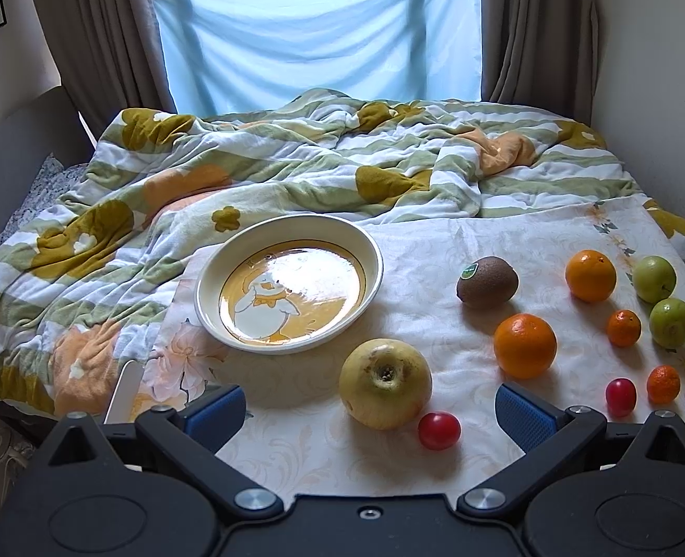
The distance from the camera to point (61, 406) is 59.5 cm.
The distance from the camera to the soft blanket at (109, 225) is 88.4 cm.
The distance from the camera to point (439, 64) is 138.3 cm.
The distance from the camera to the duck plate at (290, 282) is 41.7 cm.
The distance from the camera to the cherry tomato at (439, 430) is 26.4 cm.
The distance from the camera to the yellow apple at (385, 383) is 26.5 cm.
